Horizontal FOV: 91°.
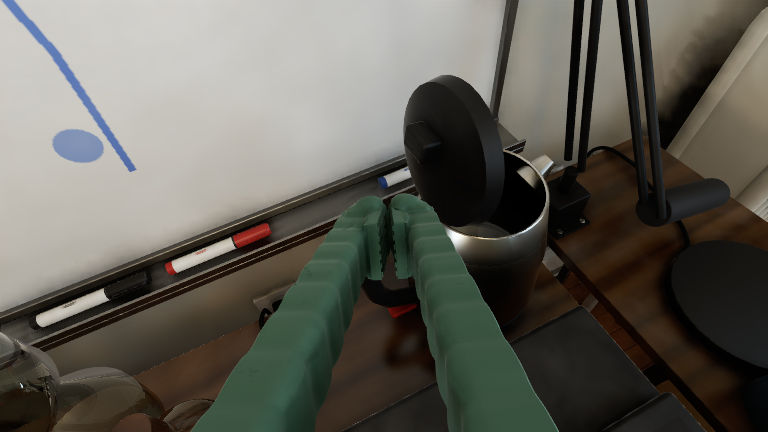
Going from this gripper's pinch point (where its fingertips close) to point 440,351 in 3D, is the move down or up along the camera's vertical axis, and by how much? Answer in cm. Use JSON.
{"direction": "down", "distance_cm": 3.1}

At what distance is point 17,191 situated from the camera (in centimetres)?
37.2

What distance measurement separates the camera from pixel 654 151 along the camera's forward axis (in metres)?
0.406

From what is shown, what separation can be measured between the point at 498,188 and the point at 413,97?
0.104 meters

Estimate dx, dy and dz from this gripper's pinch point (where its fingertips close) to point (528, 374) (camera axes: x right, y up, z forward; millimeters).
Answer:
(115, -121, 77)

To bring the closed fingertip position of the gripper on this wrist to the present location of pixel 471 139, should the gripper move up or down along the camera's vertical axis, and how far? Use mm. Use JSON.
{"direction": "up", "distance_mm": 59}

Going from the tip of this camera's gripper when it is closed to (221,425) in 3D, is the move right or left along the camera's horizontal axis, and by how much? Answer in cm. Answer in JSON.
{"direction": "left", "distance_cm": 3.8}

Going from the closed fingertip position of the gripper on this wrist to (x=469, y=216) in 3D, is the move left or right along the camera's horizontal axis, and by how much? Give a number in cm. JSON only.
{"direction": "right", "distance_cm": 6.1}

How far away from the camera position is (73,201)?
15.88 inches

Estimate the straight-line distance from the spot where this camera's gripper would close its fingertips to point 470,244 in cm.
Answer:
13.0

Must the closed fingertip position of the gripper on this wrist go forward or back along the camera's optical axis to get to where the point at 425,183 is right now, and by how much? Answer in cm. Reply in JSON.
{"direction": "forward", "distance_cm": 7.2}

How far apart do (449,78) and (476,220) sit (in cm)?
10.6

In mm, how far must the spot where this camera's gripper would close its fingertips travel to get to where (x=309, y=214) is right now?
319

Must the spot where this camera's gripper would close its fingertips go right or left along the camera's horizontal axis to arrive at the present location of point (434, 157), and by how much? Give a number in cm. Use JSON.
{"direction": "right", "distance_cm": 3.4}

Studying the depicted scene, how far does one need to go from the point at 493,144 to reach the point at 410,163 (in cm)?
8.6

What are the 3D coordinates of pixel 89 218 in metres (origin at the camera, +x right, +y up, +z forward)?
(-0.330, -0.003, 0.425)

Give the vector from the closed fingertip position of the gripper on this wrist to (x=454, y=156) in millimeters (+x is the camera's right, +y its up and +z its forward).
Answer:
(46, 50, 31)

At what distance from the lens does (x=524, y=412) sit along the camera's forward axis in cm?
7.8

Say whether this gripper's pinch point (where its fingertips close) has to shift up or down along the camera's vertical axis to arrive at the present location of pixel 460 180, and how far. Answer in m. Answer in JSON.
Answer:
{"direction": "up", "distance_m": 0.033}

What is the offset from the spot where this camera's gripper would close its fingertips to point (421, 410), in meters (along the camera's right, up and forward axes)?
(0.027, -0.146, 0.068)
